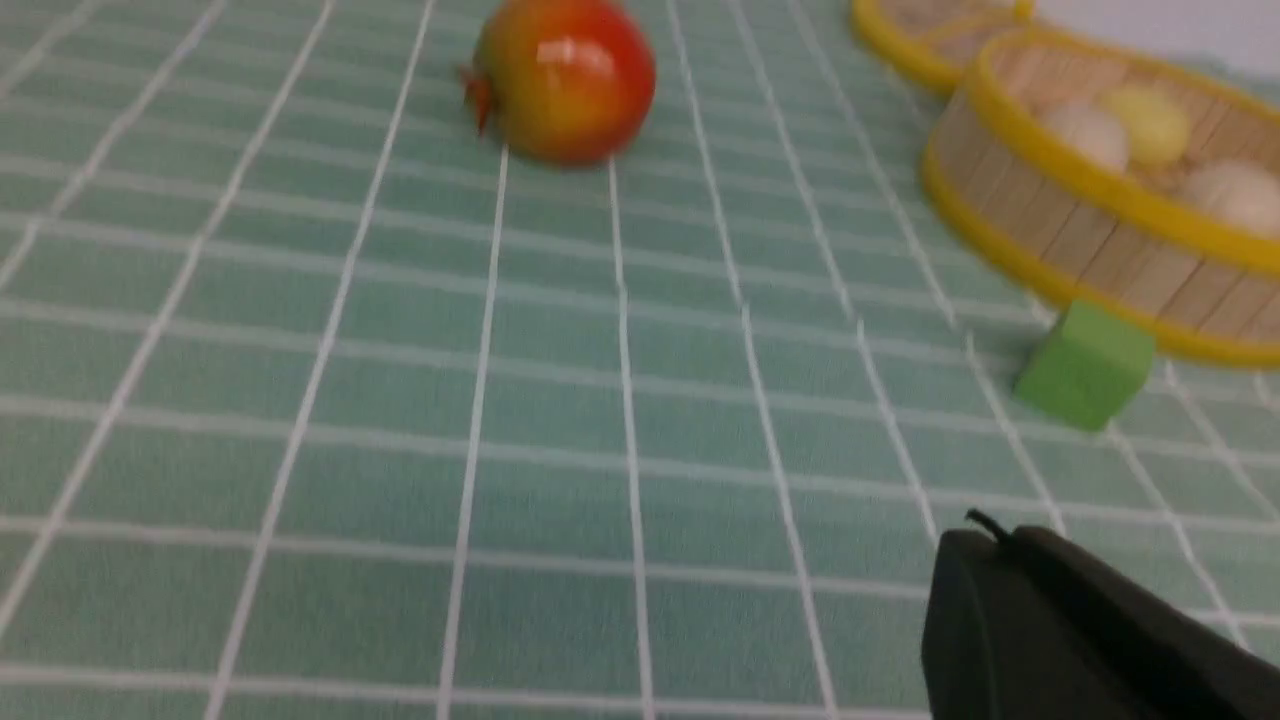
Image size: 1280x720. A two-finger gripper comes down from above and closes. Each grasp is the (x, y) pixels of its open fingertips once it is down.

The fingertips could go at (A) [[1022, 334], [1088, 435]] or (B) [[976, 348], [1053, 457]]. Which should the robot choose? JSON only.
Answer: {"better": "A", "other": "slips"}

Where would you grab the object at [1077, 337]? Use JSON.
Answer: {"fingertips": [[1003, 349], [1144, 419]]}

